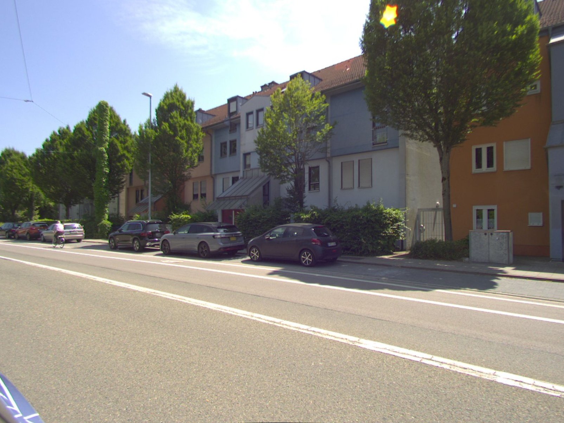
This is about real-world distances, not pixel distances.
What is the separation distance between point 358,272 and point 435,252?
12.0 ft

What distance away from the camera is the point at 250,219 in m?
18.5

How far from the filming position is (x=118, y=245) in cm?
2037

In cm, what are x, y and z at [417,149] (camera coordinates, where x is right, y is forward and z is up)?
(709, 1845, 314)

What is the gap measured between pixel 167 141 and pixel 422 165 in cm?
1662

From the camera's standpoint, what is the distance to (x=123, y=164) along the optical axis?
32157mm

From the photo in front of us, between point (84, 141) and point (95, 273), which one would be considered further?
point (84, 141)

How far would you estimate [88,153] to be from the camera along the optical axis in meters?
30.9

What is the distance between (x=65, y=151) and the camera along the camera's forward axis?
102ft

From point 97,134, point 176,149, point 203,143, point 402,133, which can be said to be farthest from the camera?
point 97,134

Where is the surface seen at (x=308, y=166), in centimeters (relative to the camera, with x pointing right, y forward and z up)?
(164, 2166, 272)

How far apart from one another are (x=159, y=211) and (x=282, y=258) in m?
19.5

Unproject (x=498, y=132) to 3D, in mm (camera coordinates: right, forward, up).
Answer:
(9522, 15471, 3379)

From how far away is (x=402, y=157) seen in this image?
685 inches

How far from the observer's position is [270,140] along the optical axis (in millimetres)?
17675

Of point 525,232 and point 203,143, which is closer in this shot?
point 525,232

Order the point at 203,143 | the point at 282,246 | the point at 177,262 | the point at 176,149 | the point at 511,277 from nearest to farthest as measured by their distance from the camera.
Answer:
1. the point at 511,277
2. the point at 282,246
3. the point at 177,262
4. the point at 176,149
5. the point at 203,143

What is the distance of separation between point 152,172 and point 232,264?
1478cm

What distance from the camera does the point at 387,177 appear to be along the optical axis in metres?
18.2

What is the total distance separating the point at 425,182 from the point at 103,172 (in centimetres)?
2615

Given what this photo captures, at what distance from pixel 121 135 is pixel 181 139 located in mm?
11667

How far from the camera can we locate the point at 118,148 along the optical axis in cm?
3162

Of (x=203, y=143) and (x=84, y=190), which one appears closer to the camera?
(x=203, y=143)
